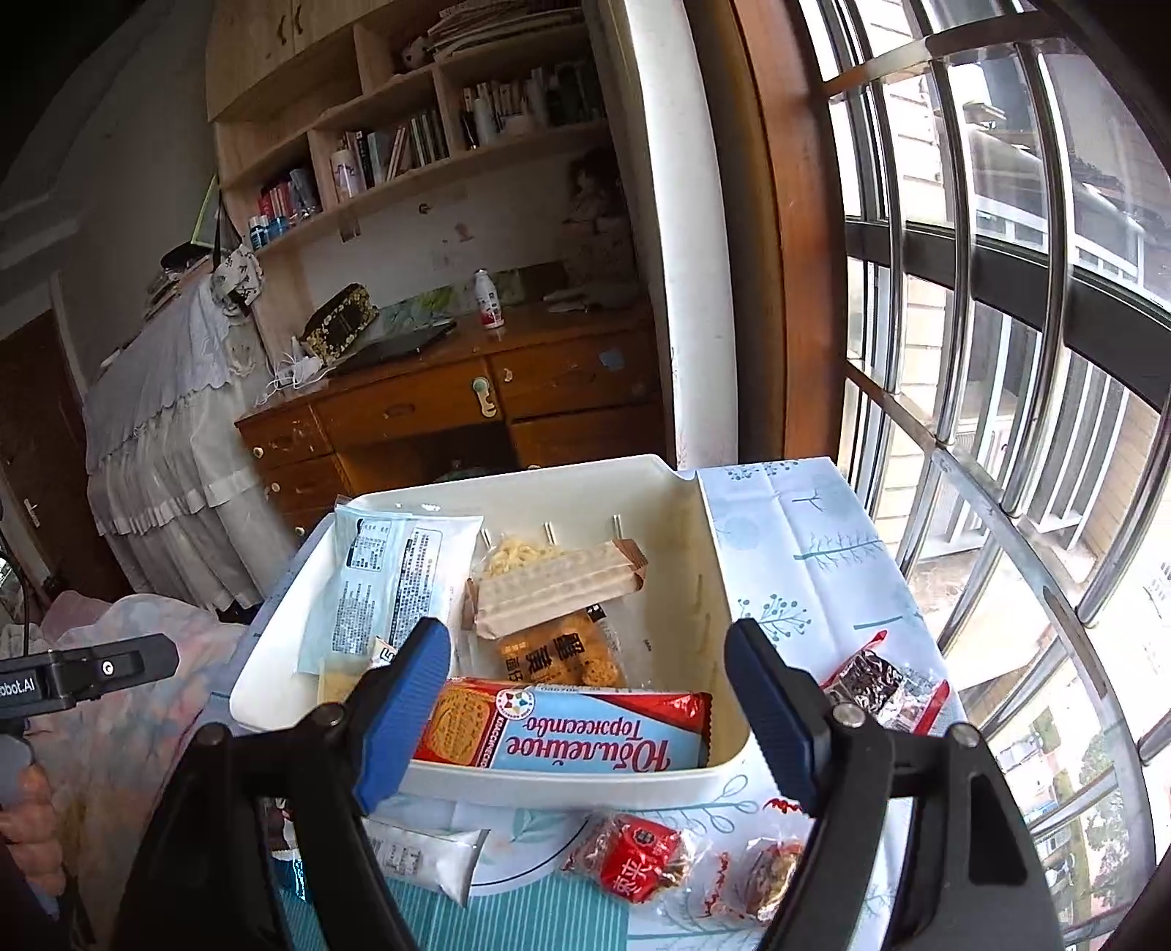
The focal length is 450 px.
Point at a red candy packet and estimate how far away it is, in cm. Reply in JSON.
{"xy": [637, 856], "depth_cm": 16.1}
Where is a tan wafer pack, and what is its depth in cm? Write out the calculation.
Position in the image: (560, 585)
Edge pixels: (475, 613), (643, 555)
Size in the image = √((643 − 475)² + (613 − 555)²) = 178 px
Actual size ≈ 12.2 cm
Depth = focal length × actual size / size in the image = 450 × 12.2 / 178 = 30.8 cm
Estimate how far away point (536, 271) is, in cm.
121.1
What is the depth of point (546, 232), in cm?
113.2
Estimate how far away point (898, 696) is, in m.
0.21
